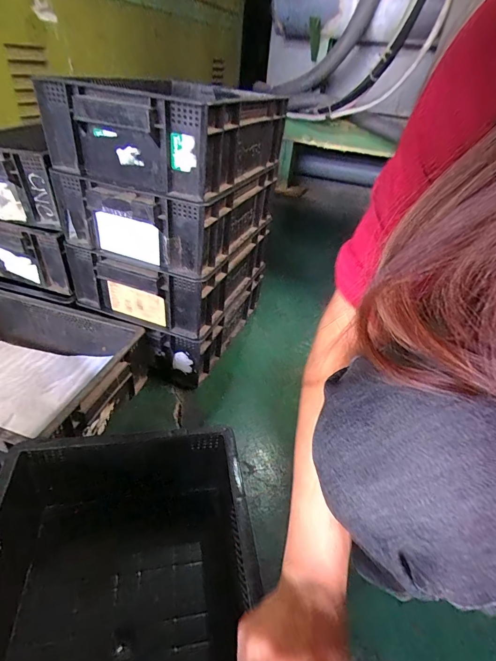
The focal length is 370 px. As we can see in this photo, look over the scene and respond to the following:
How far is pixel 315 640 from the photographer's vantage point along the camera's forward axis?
242 mm

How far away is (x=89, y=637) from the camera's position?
361 millimetres

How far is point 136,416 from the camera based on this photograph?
1.998ft

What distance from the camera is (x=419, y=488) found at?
14.8cm

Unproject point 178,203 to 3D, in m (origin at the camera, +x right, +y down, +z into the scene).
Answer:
(-0.090, -0.164, 0.471)

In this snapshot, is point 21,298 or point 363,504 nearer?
point 363,504

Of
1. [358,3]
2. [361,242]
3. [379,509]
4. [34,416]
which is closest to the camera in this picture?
[379,509]

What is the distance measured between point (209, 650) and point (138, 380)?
1.271ft

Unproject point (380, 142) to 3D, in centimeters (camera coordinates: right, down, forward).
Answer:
(61.1, -86.8, 168.4)

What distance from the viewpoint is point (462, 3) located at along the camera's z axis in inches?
40.07

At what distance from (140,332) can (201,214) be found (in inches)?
8.95

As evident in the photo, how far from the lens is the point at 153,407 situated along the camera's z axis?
24.55 inches

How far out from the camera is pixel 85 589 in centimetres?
38.8

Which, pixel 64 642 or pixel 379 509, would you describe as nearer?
pixel 379 509

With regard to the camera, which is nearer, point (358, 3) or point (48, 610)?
point (48, 610)

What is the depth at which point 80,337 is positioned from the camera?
0.632m

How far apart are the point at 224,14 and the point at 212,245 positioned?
1281 mm

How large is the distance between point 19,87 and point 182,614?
3.036 ft

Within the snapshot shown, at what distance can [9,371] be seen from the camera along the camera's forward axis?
63.2 cm

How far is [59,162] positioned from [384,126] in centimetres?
161.1

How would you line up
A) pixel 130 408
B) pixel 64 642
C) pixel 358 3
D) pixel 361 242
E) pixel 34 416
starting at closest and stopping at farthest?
pixel 361 242, pixel 64 642, pixel 34 416, pixel 130 408, pixel 358 3

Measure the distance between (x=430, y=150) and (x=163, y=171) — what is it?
350 mm

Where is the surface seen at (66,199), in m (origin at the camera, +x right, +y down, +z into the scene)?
(-0.266, -0.191, 0.536)
